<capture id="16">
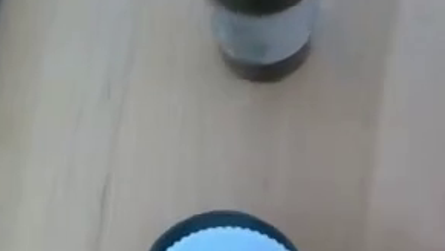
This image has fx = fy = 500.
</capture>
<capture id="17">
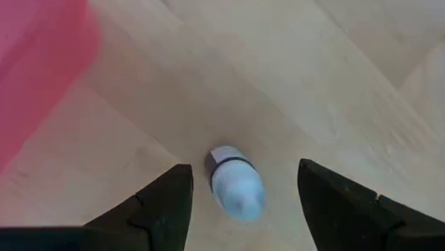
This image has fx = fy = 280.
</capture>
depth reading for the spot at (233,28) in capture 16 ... 138 millimeters
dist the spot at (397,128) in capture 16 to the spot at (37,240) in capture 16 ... 133 millimeters
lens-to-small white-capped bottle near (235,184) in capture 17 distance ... 107 millimeters
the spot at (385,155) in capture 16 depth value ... 170 millimeters
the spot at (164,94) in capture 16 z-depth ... 183 millimeters
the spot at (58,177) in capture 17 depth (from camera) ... 117 millimeters
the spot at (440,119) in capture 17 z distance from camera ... 143 millimeters
